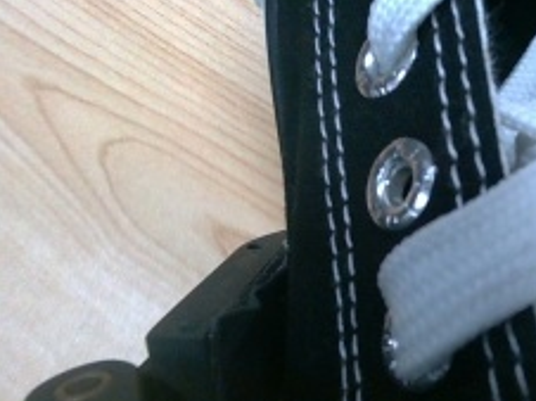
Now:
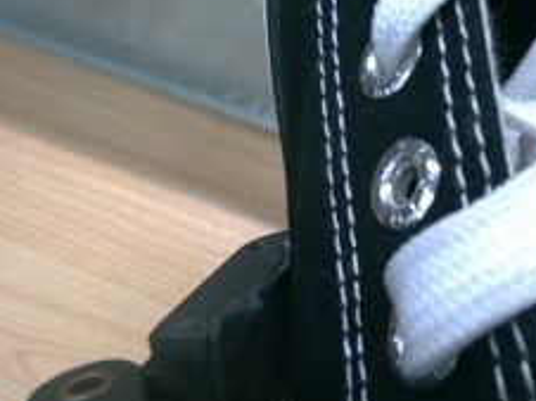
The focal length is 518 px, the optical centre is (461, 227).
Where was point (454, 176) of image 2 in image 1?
moved
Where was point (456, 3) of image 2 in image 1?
moved
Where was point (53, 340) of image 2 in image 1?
[97, 76]
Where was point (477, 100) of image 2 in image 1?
moved
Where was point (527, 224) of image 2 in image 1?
moved
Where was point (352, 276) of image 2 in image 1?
moved
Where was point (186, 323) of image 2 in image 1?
on the gripper
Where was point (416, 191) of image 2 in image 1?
moved
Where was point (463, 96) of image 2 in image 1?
moved
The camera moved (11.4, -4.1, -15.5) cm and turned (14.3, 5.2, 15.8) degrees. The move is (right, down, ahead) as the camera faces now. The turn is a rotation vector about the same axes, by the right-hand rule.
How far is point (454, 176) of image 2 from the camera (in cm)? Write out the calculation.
In image 1: it moved, so can't triangulate
Depth ≈ 6.0 cm
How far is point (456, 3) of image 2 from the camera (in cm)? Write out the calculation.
In image 1: it moved, so can't triangulate
Depth ≈ 6.1 cm
